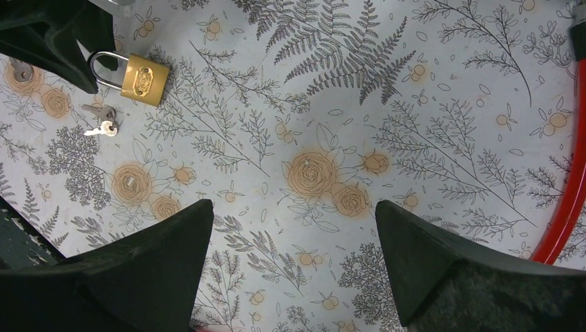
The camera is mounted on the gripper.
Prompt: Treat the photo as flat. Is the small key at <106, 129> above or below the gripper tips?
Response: above

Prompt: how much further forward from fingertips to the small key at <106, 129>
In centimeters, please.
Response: 12.4

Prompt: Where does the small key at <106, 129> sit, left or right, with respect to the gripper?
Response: left

